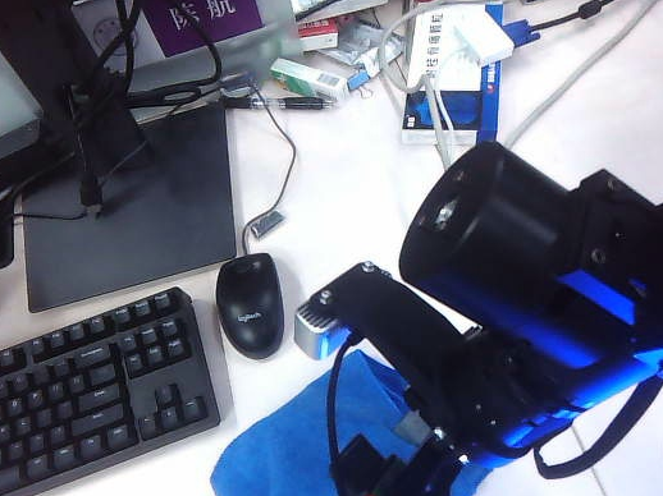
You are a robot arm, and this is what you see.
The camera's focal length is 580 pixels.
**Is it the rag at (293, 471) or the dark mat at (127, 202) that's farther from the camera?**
dark mat

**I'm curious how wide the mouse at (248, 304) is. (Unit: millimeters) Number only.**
59

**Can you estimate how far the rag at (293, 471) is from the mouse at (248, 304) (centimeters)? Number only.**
15.5

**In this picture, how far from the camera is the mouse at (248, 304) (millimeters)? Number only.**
529

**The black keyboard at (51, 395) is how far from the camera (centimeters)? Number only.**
51.7

